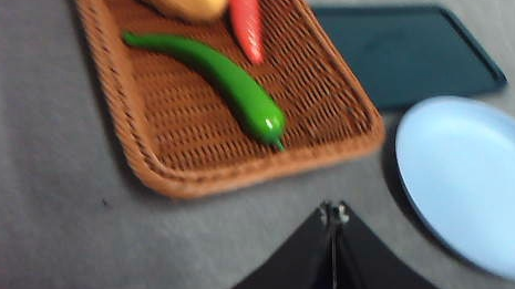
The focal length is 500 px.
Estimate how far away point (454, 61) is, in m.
0.61
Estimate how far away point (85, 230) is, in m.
0.33
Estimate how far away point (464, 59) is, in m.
0.62
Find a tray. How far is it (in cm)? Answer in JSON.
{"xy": [405, 52], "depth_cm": 58.6}
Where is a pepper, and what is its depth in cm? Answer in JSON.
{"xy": [240, 90], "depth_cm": 40.5}
